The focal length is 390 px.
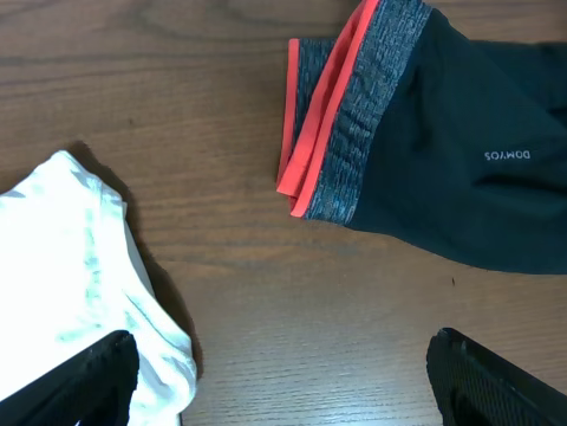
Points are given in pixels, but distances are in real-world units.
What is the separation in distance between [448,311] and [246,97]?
25.7cm

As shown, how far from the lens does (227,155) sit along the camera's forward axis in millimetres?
345

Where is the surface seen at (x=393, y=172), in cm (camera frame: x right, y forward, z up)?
(8.9, 31.0, 3.3)

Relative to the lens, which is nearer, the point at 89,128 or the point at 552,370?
the point at 552,370

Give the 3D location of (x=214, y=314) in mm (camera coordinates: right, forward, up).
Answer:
(-59, 328, -86)

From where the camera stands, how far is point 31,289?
28.0cm

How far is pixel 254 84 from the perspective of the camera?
13.89 inches

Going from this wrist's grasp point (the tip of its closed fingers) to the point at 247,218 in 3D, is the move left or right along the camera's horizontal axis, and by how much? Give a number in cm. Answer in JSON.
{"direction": "left", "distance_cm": 3.1}

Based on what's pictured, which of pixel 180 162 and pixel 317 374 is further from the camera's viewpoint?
pixel 180 162

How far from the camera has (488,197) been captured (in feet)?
1.003

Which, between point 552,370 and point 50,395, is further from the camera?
point 552,370

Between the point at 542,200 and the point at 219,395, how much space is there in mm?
307

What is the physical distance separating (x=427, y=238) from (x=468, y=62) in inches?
5.72

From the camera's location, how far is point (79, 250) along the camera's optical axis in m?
0.299

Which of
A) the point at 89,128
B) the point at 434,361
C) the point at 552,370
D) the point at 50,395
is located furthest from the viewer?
the point at 89,128

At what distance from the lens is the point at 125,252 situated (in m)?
0.307

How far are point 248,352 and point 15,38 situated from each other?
37.3 centimetres

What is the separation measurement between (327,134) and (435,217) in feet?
0.359

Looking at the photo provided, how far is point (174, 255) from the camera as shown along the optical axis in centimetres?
33.6

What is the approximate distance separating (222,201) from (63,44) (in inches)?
8.77

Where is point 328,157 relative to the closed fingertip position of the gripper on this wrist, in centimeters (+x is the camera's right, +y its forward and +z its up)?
(3.6, 20.4, 7.7)

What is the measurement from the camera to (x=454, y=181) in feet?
1.016

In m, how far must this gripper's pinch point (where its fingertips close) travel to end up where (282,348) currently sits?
0.240

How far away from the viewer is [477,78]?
0.313 m

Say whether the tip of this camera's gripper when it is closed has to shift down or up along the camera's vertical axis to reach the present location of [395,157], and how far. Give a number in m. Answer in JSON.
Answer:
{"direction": "up", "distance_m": 0.079}

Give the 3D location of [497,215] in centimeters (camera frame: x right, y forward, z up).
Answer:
(17.2, 30.6, -0.2)

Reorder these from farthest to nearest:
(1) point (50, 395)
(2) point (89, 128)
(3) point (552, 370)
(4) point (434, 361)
(2) point (89, 128) → (3) point (552, 370) → (4) point (434, 361) → (1) point (50, 395)
